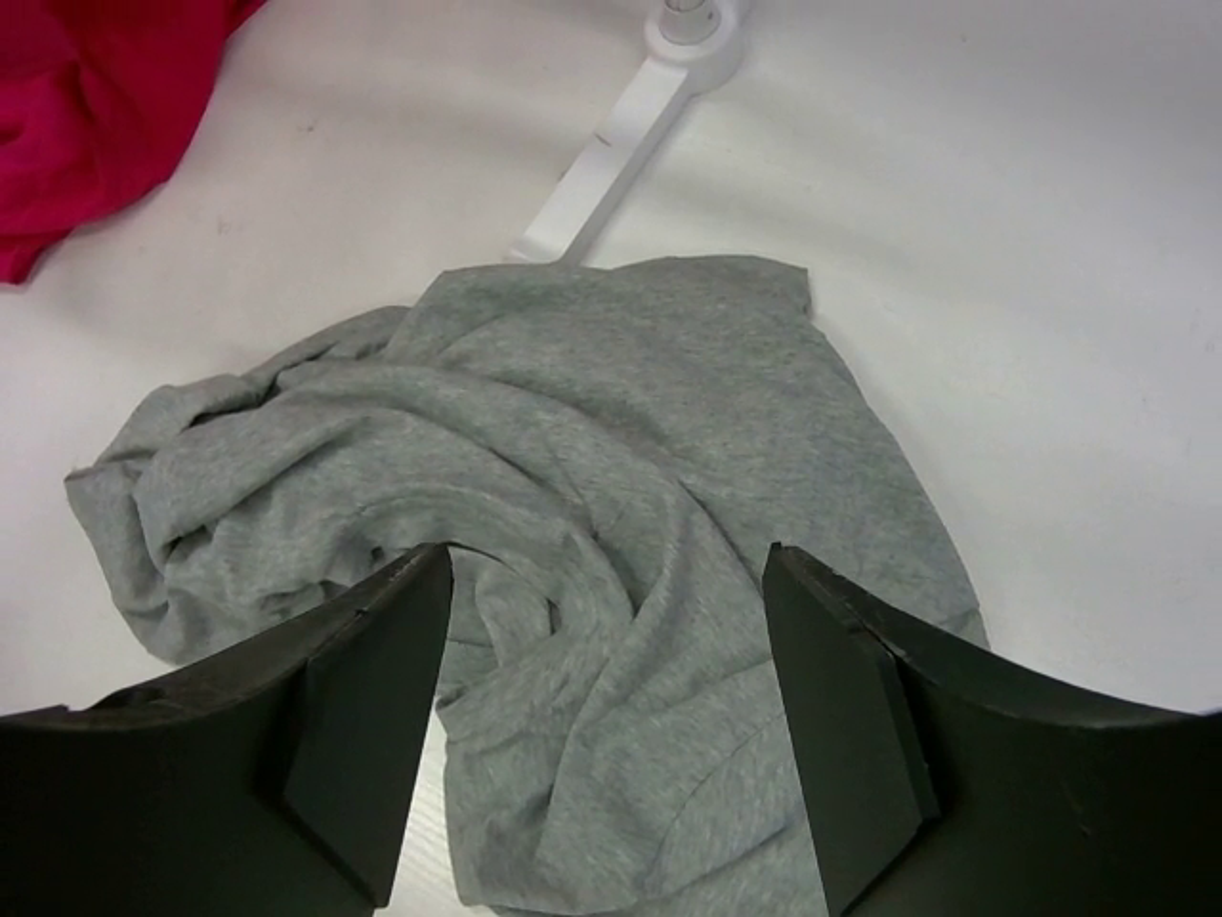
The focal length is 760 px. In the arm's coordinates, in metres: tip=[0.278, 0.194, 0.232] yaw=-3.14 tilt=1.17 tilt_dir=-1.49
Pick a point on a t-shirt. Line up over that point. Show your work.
T-shirt: at (631, 459)
Where the gripper would land: (690, 634)
Offset right in the image ≈ -0.023 m
Offset up in the image ≈ 0.076 m
Image right, in the arm's axes = (cos(yaw), sin(yaw)) = (cos(-3.14), sin(-3.14)) = (-1.000, -0.002)
Image up, in the arm's axes = (-sin(yaw), cos(yaw)) = (0.002, -1.000)
Move = offset right * image right + offset up * image up = -0.023 * (-1.000, -0.002) + 0.076 * (0.002, -1.000) = (0.023, -0.076) m
New position = tip + move = (0.278, 0.194) + (0.023, -0.076) = (0.301, 0.118) m
Distance to move = sqrt(0.023^2 + (-0.076)^2) = 0.079 m
Lined up to begin with (within 0.02 m)? 0.079 >= 0.02, so no
